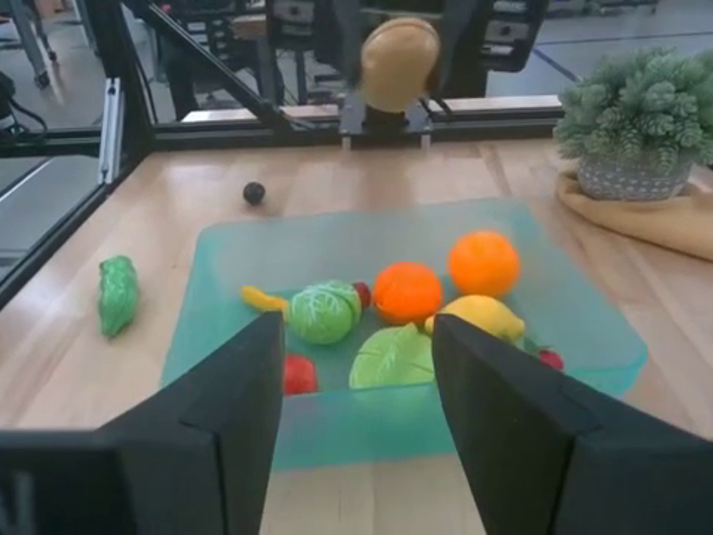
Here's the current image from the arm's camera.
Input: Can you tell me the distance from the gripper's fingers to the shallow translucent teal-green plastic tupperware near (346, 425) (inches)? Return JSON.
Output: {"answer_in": 6.4}
